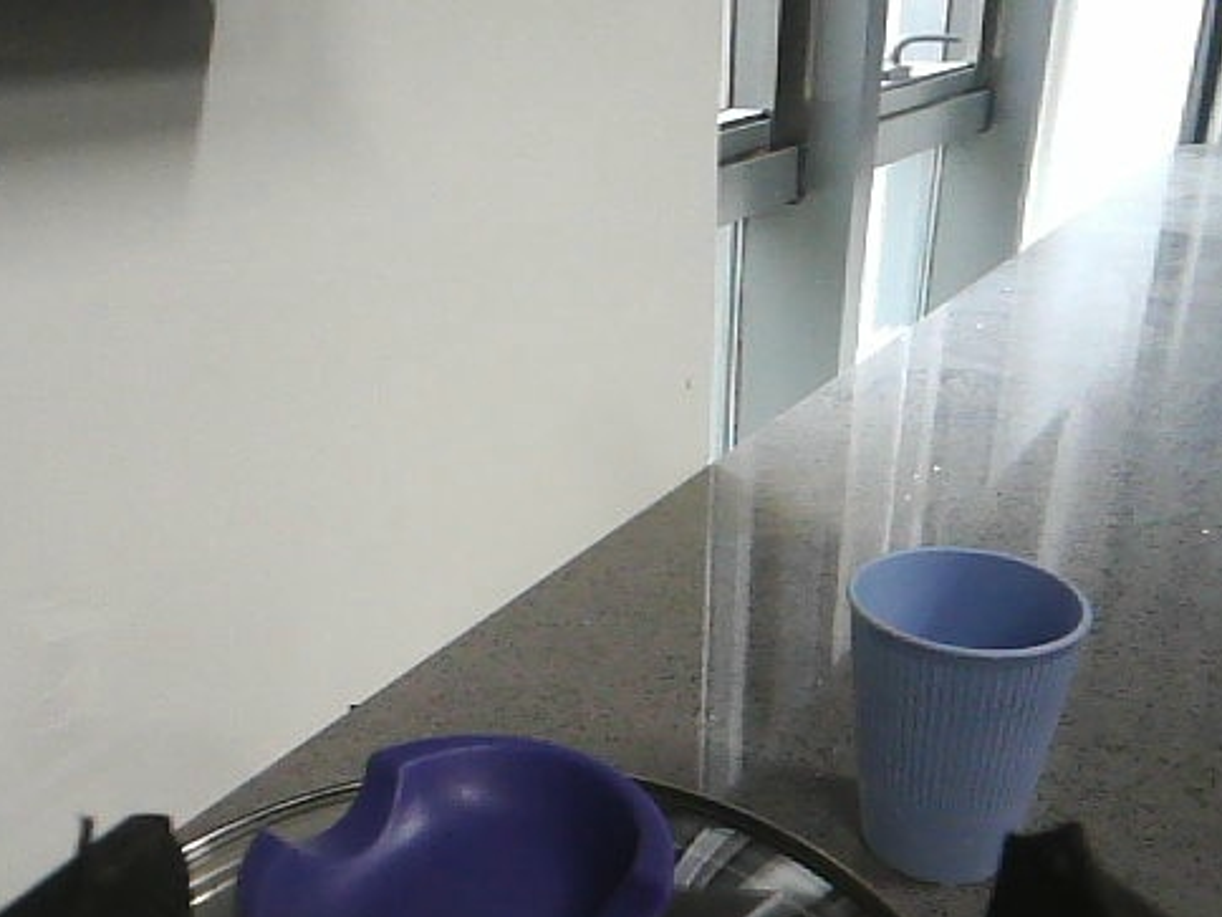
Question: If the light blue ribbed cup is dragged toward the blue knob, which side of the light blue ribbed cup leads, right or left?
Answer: left

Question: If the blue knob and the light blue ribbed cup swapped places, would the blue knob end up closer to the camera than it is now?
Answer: no

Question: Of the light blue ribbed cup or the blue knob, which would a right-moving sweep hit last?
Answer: the light blue ribbed cup

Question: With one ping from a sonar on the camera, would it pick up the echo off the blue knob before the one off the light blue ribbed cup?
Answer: yes

